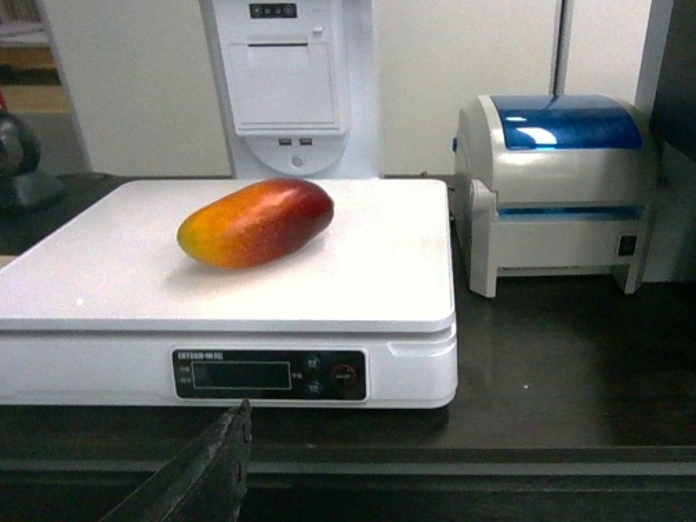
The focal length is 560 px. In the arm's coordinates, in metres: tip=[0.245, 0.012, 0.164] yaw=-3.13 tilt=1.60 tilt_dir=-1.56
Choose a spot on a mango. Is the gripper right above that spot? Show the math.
Mango: at (256, 221)
Going straight down, the gripper lands: below the image
Error right in the image ~ -0.133 m
Error up in the image ~ 0.300 m
Image right, in the arm's axes = (cos(yaw), sin(yaw)) = (cos(-3.13), sin(-3.13)) = (-1.000, -0.012)
Image up, in the arm's axes = (-sin(yaw), cos(yaw)) = (0.012, -1.000)
Move = error right * image right + error up * image up = -0.133 * (-1.000, -0.012) + 0.300 * (0.012, -1.000) = (0.137, -0.298) m
Target = tip + move = (0.245, 0.012) + (0.137, -0.298) = (0.382, -0.286) m
Length of the move = sqrt(0.137**2 + (-0.298)**2) = 0.328 m
Lined up (within 0.02 m)? 0.328 >= 0.02, so no
